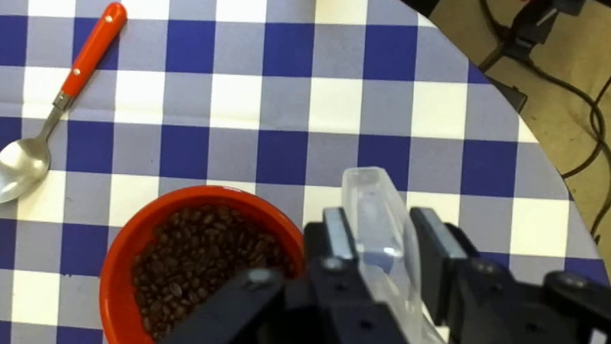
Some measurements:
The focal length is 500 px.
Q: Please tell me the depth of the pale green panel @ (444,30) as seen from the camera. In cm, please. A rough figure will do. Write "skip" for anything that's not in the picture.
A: skip
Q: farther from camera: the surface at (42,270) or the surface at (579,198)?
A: the surface at (579,198)
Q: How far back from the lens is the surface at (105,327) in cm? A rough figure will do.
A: approx. 36cm
